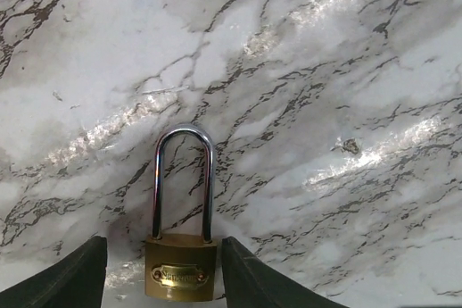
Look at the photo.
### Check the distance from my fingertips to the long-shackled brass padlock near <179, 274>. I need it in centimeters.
1.5 cm

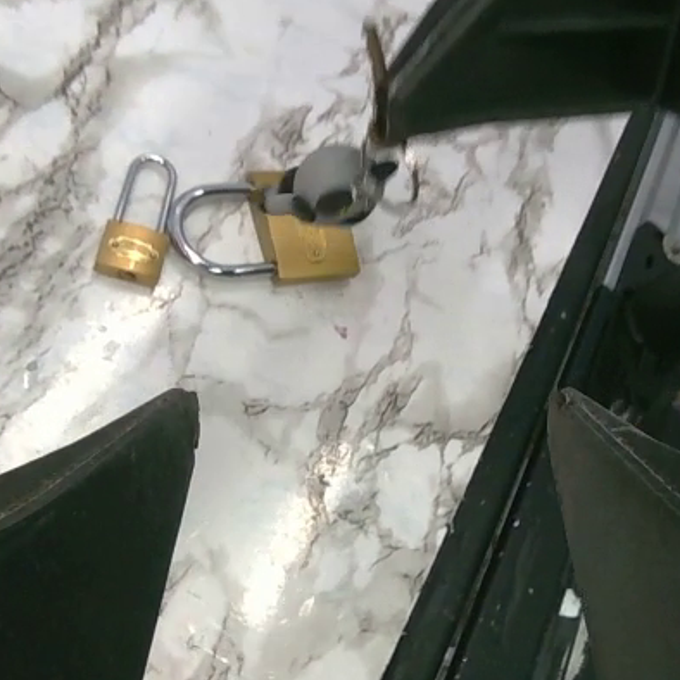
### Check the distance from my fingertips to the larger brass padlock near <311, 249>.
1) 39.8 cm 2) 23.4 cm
2

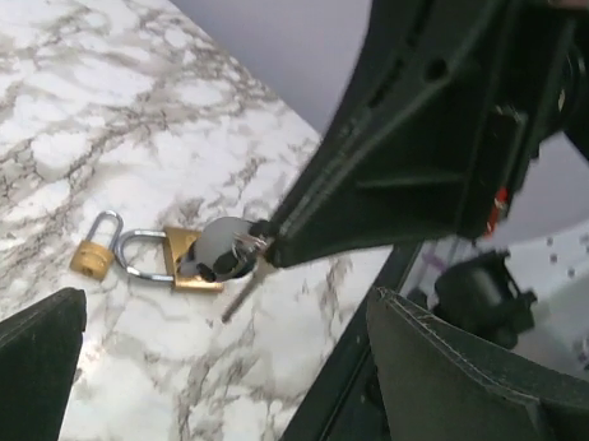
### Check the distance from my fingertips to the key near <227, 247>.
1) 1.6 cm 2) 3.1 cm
2

